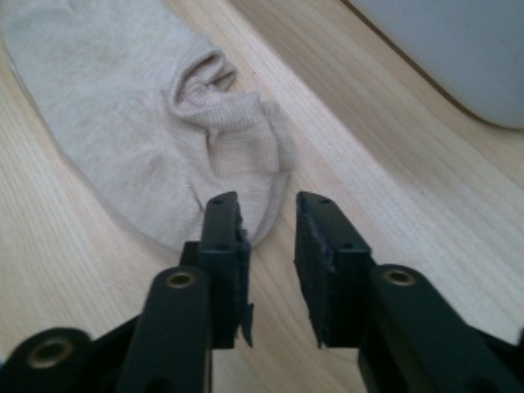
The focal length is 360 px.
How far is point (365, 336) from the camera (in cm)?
7.2
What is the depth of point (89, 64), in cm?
18.1
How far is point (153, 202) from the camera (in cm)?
15.6
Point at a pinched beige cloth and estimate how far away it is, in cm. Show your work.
Pixel: (171, 141)
Edge pixels: (81, 170), (208, 43)
Apparent span = √((208 − 81)² + (170 − 43)²) = 180 px
Actual span ≈ 8.5 cm
Depth = focal length × actual span / apparent span = 360 × 8.5 / 180 = 17.0 cm
